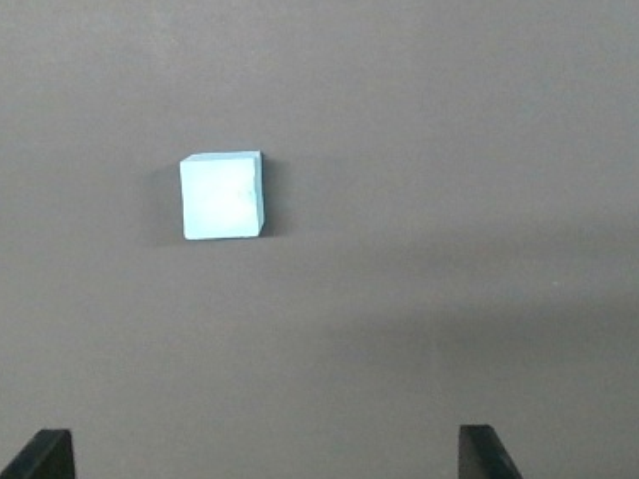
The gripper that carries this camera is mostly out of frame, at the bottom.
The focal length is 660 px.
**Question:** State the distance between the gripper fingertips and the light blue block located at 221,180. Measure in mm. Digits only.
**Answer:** 367

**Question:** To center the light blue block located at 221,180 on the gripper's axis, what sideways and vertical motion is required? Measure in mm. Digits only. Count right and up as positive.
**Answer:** -60, 63

